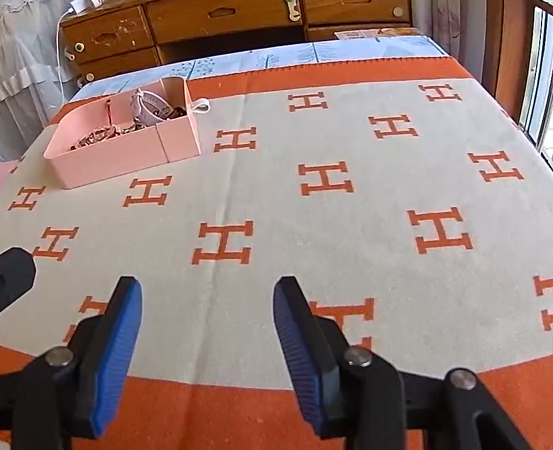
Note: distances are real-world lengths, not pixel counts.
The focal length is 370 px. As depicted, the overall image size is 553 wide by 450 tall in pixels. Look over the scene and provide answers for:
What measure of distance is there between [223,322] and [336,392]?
7.02 inches

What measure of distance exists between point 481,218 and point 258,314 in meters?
0.20

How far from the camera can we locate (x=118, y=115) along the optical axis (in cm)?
45.4

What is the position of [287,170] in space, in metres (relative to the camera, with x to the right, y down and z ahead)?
(0.011, -0.051, 0.349)

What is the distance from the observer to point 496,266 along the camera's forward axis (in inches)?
9.55

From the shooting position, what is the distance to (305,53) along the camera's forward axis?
55.6 cm

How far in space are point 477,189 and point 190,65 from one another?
51.4 cm

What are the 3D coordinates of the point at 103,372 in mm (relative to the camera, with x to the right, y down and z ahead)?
(-37, 34, 72)

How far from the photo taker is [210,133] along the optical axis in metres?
0.41

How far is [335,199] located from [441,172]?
4.24 inches

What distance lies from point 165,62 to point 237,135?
934 millimetres

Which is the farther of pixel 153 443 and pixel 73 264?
pixel 73 264

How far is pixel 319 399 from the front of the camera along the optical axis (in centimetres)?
7.3

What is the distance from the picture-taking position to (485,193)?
0.29m

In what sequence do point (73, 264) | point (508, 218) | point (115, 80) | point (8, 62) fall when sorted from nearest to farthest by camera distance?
point (508, 218), point (73, 264), point (115, 80), point (8, 62)

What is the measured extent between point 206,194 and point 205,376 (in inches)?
6.93

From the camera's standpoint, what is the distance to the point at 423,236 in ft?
0.90

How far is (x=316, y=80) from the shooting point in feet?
1.56

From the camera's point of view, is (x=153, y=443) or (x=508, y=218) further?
(x=508, y=218)

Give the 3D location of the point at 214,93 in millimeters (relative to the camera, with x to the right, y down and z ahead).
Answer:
(-84, -184, 489)

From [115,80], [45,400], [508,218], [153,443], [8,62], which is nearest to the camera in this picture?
[45,400]

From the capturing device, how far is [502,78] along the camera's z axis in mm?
786

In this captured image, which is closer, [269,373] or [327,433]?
[327,433]
